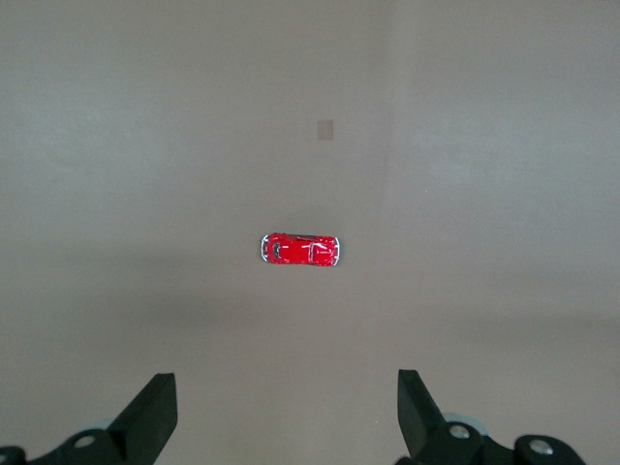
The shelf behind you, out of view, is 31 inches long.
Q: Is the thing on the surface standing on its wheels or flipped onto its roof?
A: It is standing upright on its wheels.
Q: Please determine how far apart the spot at column 349, row 240 and the toy at column 301, row 248 are. A rough figure will do.
A: 77 mm
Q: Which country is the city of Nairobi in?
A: Nairobi is in Kenya.
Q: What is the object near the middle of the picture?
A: A red toy car.
Q: How far is the toy at column 301, row 248 from where the picture was taken? A rough figure will do.
A: 553 mm
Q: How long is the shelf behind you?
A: 31 inches.
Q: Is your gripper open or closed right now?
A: It's open.
